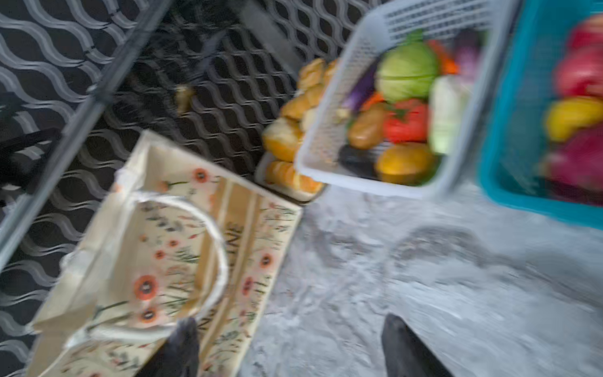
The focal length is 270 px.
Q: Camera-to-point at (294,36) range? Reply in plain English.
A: The distance from the camera to the point at (294,36) is 69.6 cm.
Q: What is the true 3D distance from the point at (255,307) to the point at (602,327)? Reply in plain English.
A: The point at (255,307) and the point at (602,327) sit about 45.9 cm from each other.
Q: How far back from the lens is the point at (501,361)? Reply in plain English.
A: The photo places the point at (501,361) at a depth of 29.6 cm.
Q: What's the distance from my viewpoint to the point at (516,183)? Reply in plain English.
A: From the lens, the point at (516,183) is about 29.4 cm away.
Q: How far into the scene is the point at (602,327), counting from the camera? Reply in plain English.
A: The camera is separated from the point at (602,327) by 26.3 cm.
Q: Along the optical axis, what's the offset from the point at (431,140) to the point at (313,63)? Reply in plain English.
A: The distance from the camera to the point at (313,63) exceeds that to the point at (431,140) by 29.0 cm.
